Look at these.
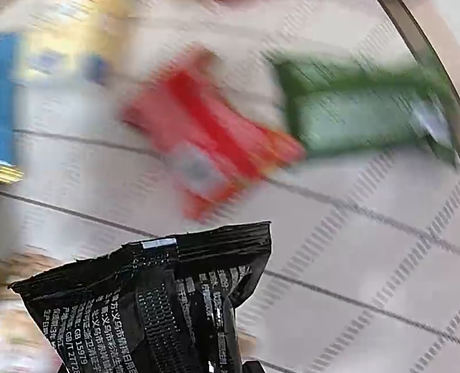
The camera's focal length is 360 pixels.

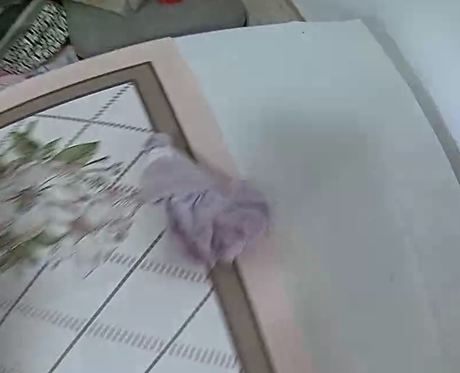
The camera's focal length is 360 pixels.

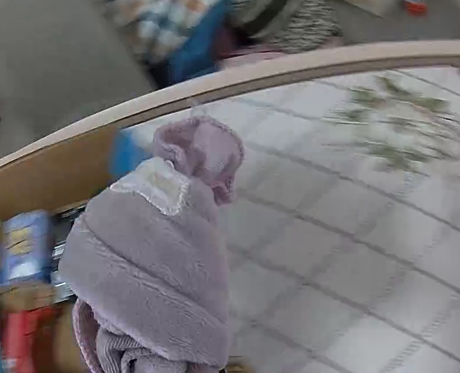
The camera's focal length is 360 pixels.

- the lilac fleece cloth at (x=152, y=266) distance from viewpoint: 9.0 centimetres
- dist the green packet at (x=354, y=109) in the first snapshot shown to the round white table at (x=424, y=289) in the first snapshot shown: 14.4 centimetres
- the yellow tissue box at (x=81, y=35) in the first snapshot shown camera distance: 32.3 centimetres
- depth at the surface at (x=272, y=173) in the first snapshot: 26.9 centimetres
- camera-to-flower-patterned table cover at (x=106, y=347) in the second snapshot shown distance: 22.6 centimetres
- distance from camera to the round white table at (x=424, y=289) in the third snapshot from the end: 23.9 centimetres
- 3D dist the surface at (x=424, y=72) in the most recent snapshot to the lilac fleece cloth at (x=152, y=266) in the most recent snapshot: 42.4 centimetres
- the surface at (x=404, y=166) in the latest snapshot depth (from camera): 33.6 centimetres
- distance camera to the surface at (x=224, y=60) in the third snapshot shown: 95.5 centimetres
